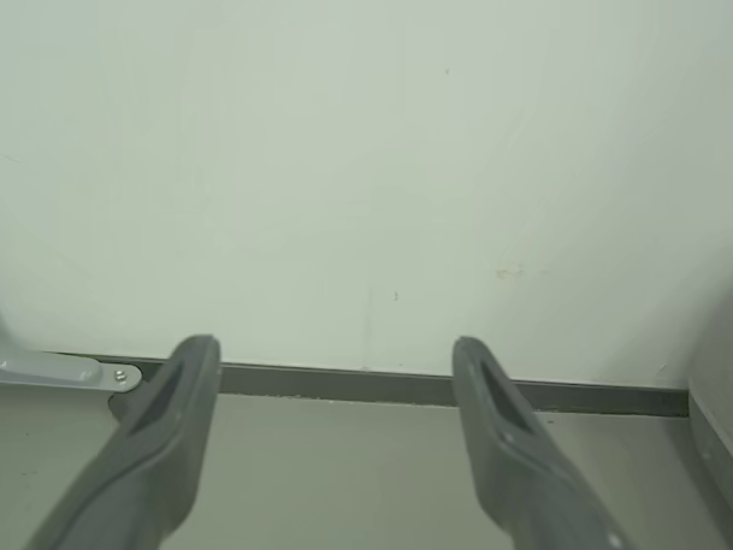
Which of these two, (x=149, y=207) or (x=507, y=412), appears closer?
(x=507, y=412)

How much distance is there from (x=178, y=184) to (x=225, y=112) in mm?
95

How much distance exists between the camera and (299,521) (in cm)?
61.5

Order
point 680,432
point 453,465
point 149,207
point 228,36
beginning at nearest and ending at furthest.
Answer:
point 228,36, point 149,207, point 453,465, point 680,432

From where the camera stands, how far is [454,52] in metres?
0.58

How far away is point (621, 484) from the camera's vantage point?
0.72m

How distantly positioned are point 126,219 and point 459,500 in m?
0.49

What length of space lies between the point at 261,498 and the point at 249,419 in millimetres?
124

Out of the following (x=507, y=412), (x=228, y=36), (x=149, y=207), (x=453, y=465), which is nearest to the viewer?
(x=507, y=412)

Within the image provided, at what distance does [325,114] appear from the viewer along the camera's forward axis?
60.0 centimetres

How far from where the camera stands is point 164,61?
567mm

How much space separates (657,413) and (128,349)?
0.72m

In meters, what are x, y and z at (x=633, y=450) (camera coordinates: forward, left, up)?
(0.765, -0.350, -0.230)

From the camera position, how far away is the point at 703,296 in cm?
72.8

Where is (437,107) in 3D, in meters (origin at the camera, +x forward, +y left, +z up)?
(0.603, -0.069, 0.164)

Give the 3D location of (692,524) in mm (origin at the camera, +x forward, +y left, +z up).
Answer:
(676, -383, -292)

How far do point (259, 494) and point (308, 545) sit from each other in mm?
86

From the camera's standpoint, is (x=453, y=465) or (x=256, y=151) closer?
(x=256, y=151)

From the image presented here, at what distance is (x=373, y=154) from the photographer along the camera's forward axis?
0.62 meters

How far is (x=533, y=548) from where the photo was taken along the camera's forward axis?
92 mm

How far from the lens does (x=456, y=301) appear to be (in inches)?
28.26

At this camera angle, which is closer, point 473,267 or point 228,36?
point 228,36

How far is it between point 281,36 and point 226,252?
0.24 meters
